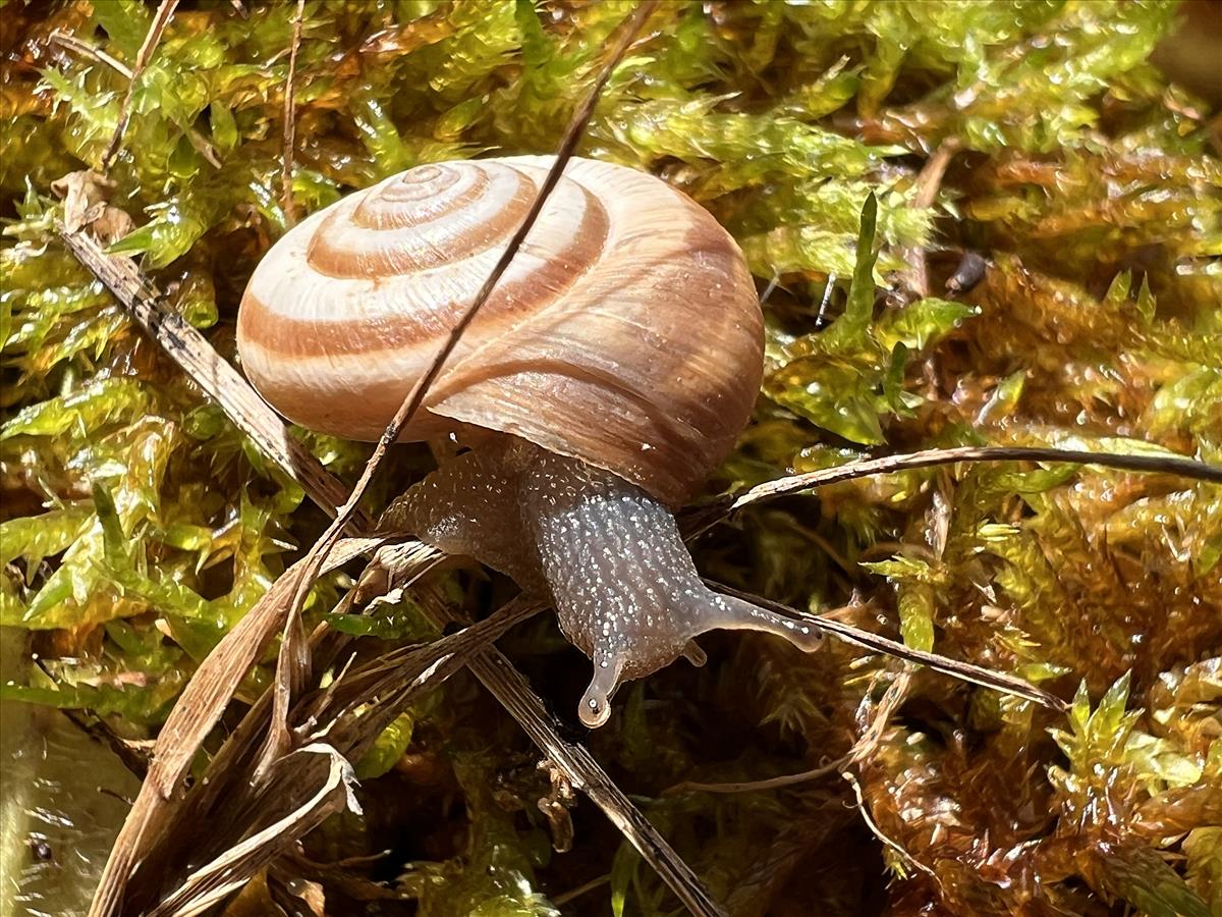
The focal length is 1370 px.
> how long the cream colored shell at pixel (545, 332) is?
It's 1.4 cm long.
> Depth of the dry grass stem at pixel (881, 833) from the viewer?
I'd say 3.8 cm.
